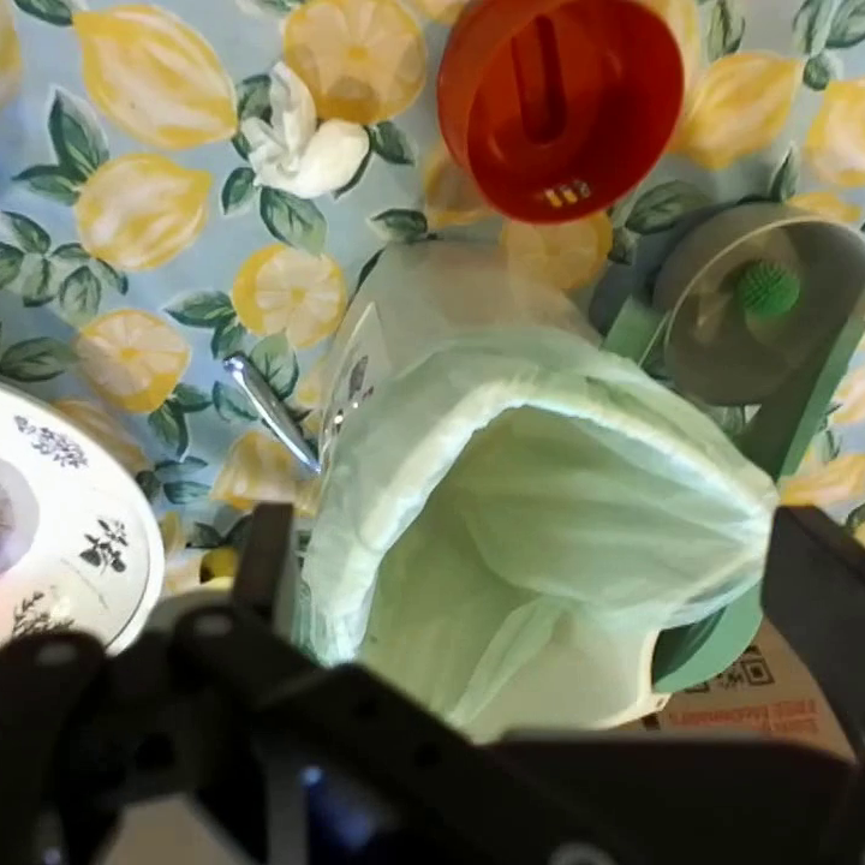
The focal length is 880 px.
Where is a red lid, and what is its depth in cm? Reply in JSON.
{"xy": [562, 67], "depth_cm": 49.9}
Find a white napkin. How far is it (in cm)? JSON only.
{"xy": [305, 157], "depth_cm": 47.5}
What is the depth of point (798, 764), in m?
0.093
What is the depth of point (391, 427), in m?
0.407
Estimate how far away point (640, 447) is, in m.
0.431
